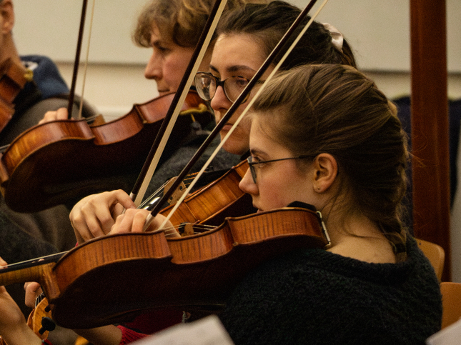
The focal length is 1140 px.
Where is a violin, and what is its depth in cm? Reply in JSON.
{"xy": [135, 266], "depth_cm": 136.6}
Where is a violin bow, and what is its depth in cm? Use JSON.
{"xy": [206, 35], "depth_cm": 157.2}
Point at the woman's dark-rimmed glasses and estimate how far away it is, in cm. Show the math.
Pixel: (226, 84)
Edge pixels: (195, 83), (262, 81)
Apparent size = sqrt((262 - 195)**2 + (83 - 81)**2) = 67 px
Actual size ~ 10.2 cm
Distance = focal length * actual size / apparent size = 1140 * 10.2 / 67 = 173.6 cm
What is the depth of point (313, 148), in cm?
147.1
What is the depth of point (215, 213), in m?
1.603
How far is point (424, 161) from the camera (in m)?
1.832
